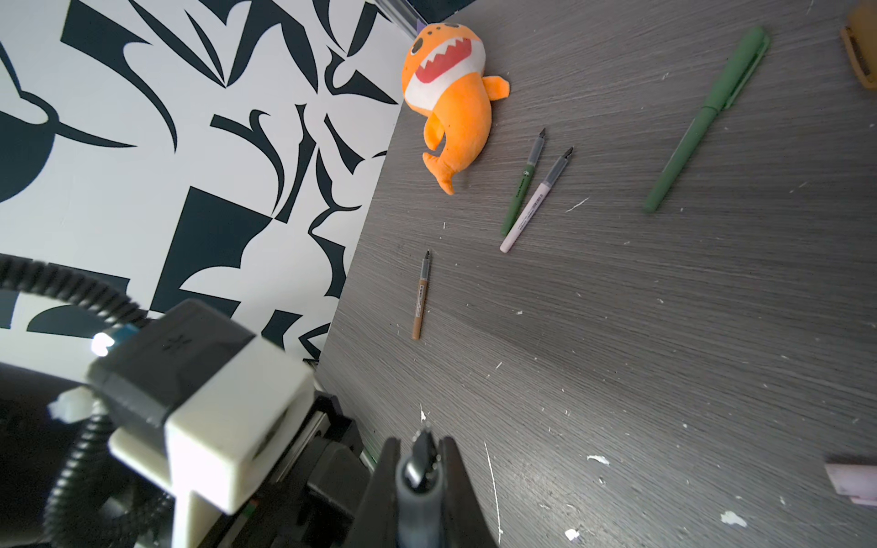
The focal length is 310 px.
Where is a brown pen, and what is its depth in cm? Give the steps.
Pixel: (421, 295)
Edge pixels: (415, 339), (428, 250)
Span in pixels = √((428 - 415)² + (339 - 250)²) = 90 px
Real span ≈ 12.3 cm
Depth = focal length × real span / span in pixels = 310 × 12.3 / 90 = 42.4 cm
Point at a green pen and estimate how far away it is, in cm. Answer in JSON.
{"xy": [524, 183], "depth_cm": 35.3}
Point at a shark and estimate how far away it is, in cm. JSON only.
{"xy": [451, 94], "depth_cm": 40.5}
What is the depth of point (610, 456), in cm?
24.0
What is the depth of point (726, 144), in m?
0.233
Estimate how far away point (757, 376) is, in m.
0.194
